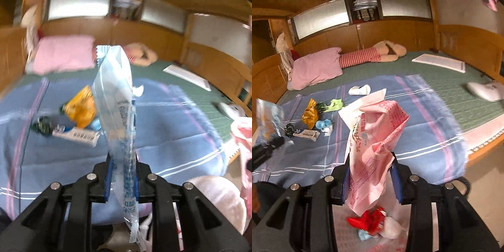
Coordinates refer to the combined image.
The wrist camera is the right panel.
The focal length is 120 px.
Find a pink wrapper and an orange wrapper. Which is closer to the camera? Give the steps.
Pink wrapper: at (374, 135), depth ≈ 9.8 cm
Orange wrapper: at (310, 114), depth ≈ 44.9 cm
Comparison: 9.8 < 44.9
Closer: pink wrapper
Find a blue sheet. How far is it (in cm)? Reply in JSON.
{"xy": [422, 135], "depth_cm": 35.4}
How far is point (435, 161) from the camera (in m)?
0.294
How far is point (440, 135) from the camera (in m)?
0.340
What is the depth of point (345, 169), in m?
0.090
